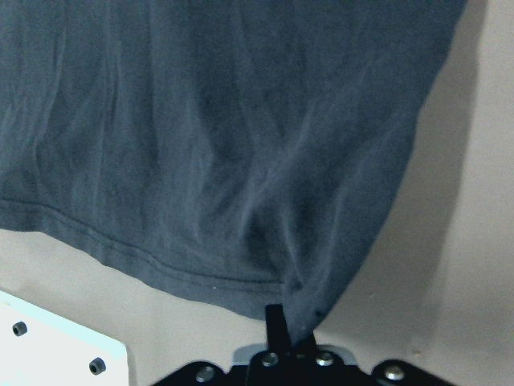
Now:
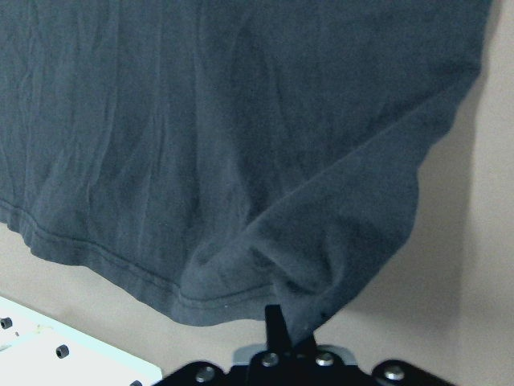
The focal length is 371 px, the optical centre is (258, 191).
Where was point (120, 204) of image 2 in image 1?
[72, 162]
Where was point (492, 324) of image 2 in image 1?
[481, 280]
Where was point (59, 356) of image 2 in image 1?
[16, 334]
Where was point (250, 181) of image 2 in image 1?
[212, 127]
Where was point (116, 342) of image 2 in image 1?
[76, 317]
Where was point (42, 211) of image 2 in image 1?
out of view
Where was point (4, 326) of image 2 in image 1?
out of view
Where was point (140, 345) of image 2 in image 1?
[102, 319]
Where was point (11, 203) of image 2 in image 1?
out of view
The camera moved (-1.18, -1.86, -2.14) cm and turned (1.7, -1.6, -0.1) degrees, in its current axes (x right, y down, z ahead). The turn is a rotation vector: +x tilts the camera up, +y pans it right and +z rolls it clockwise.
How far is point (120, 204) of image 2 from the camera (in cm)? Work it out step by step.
In image 1: (72, 162)
Lens distortion: small
With the camera's turn undone = (72, 162) rotated by (-1.7, 1.6, 0.1) degrees = (85, 173)
Shift in x = 85 - 120 = -35 px
Pixels from centre = 85 - 258 = -173 px
Depth = (focal length * move right - pixels from centre * move ahead) / shift = (371 * (-1.18) - (-173) * (-2.14)) / (-35) = (-437.78 - 370.22) / (-35) = -808 / (-35) = 23.1 cm
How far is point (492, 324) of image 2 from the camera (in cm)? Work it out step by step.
In image 1: (481, 280)
Lens distortion: small
With the camera's turn undone = (481, 280) rotated by (-1.7, 1.6, 0.1) degrees = (497, 294)
Shift in y = 294 - 324 = -30 px
Pixels from centre = 294 - 191 = 103 px
Depth = (focal length * move down - pixels from centre * move ahead) / shift = (371 * (-1.86) - 103 * (-2.14)) / (-30) = (-690.06 - (-220.42)) / (-30) = -469.64 / (-30) = 15.7 cm
